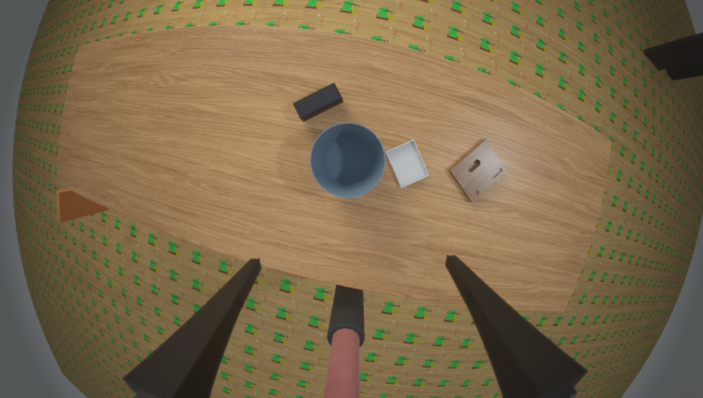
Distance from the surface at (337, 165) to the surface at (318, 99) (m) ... 0.135
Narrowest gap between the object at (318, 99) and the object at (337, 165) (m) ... 0.056
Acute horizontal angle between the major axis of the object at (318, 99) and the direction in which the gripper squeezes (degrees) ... 25
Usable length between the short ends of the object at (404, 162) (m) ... 0.076
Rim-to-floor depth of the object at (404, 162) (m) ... 0.008
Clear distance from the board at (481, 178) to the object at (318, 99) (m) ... 0.256
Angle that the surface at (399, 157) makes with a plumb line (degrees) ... 90
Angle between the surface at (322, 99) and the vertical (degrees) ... 90
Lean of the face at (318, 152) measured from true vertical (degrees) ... 8
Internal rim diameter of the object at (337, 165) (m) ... 0.122
